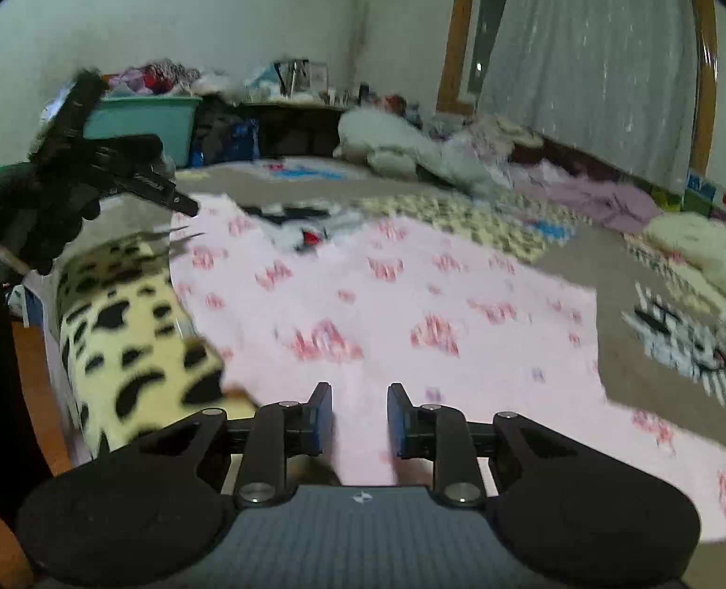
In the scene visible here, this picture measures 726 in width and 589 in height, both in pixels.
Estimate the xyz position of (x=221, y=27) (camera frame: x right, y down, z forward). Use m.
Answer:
(-0.739, -1.423, 1.324)

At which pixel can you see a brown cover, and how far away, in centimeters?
(599, 259), 56.0 centimeters

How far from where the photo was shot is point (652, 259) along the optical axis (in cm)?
75.1

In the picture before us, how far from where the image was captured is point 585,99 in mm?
1210

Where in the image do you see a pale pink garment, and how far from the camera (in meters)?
(388, 311), 0.263 meters

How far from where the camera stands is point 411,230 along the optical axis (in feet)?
1.468

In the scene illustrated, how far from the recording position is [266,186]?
592mm

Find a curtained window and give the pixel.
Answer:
(590, 76)

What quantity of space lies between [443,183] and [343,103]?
1.377 meters

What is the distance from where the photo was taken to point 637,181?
1.187 m

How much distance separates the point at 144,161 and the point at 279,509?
66.3 cm

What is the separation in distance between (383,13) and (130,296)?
2.499 metres

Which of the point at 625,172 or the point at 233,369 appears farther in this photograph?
the point at 625,172

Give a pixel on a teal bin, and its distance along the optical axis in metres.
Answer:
(143, 118), 0.978 metres

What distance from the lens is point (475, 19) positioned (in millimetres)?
1487

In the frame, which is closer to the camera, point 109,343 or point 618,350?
point 109,343

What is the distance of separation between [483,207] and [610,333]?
51.3cm

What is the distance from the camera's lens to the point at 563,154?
4.602 ft

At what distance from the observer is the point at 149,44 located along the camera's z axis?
3.631ft

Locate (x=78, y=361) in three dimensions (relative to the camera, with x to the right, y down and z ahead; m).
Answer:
(-0.195, 0.044, 0.176)

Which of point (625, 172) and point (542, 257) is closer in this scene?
point (542, 257)
